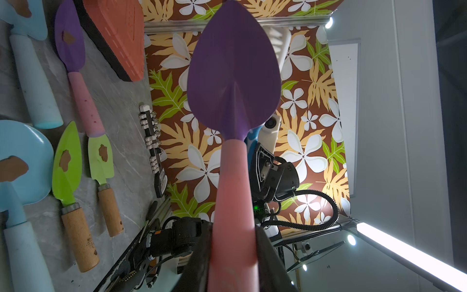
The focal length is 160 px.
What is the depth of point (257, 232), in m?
0.09
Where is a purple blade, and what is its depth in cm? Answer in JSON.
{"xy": [234, 76], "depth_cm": 12.4}
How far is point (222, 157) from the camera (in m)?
0.10
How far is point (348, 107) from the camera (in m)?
1.09
